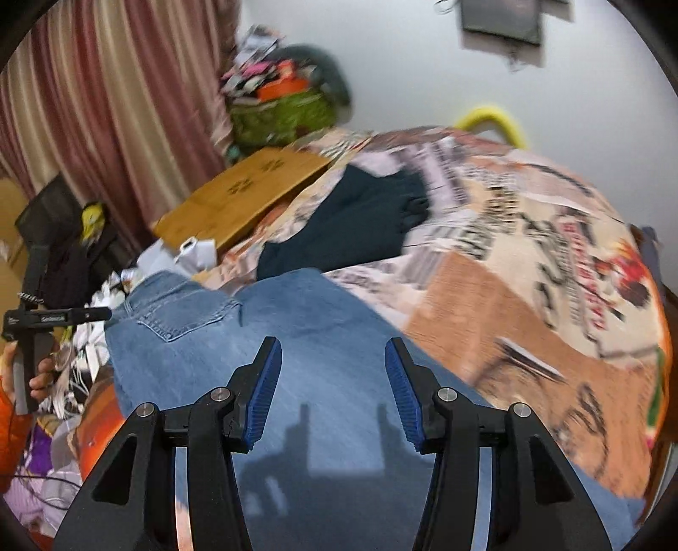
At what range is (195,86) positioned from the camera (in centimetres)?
116.8

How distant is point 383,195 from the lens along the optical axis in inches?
18.43

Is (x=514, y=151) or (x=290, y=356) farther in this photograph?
(x=514, y=151)

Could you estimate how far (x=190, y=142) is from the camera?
1.29 metres

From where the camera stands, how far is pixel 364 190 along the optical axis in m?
0.50

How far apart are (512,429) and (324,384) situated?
160 millimetres

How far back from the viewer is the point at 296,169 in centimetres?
71.9

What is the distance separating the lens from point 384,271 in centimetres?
28.2

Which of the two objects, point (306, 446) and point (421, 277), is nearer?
point (306, 446)

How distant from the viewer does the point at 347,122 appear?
1.52 m

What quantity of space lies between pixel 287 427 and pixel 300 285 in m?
0.15

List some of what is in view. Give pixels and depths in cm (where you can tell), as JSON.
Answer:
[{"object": "curtain", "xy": [106, 106]}, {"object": "pants", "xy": [297, 322], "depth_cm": 24.4}, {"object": "green basket", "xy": [280, 115], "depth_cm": 124.2}]

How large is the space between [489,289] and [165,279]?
474 mm

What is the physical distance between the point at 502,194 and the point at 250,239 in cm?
57.8

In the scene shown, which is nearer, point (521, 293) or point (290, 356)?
point (290, 356)

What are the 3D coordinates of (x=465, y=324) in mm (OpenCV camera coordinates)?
(140, 45, 244)

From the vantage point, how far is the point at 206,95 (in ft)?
4.13

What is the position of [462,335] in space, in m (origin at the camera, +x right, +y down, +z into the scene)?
(0.133, 0.056, 0.239)
